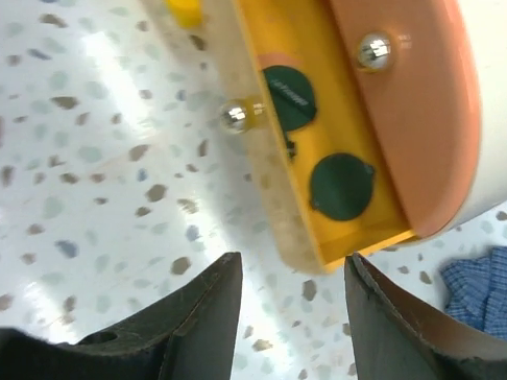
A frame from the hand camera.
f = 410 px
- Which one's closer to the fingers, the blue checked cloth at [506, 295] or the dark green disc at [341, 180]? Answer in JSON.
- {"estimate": "dark green disc"}
